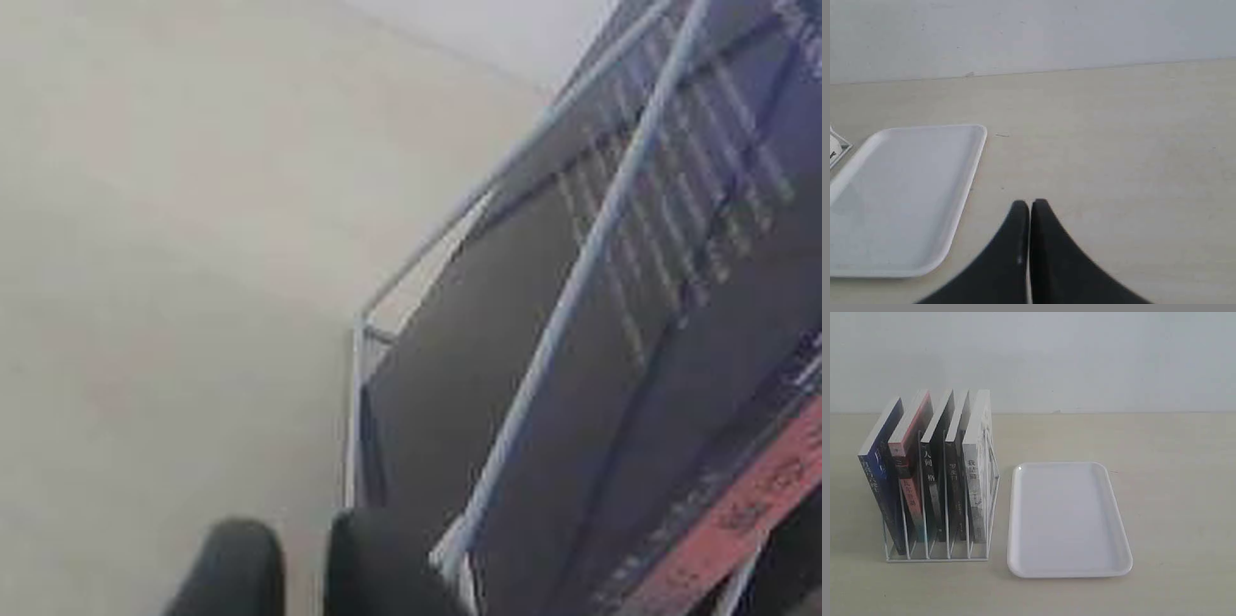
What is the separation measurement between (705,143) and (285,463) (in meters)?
0.161

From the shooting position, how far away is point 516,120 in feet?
2.180

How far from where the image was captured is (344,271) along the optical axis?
1.621 ft

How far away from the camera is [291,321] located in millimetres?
457

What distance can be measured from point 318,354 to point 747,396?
0.668 ft

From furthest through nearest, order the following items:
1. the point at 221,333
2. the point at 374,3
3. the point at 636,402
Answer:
the point at 374,3 → the point at 221,333 → the point at 636,402

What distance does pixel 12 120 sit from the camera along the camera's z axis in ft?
1.565

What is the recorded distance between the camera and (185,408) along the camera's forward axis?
40.0 centimetres

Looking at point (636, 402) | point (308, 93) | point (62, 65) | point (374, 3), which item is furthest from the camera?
point (374, 3)

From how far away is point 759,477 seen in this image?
0.943 ft

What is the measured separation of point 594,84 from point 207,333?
0.479ft

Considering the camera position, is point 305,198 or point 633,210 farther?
point 305,198

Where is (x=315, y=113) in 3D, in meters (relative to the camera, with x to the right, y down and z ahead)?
(-0.040, -0.083, 0.580)

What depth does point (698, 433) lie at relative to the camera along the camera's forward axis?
28.1 cm

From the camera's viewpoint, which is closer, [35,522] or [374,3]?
[35,522]

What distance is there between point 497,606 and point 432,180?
10.92 inches

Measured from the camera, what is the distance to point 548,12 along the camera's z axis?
68.4 centimetres

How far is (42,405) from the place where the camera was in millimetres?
375

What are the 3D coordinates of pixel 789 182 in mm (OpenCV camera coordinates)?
(72, -24, 271)

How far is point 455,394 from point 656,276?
90 mm

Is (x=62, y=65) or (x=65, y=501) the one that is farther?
(x=62, y=65)

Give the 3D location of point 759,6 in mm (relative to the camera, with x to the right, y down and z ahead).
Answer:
(74, -64, 301)
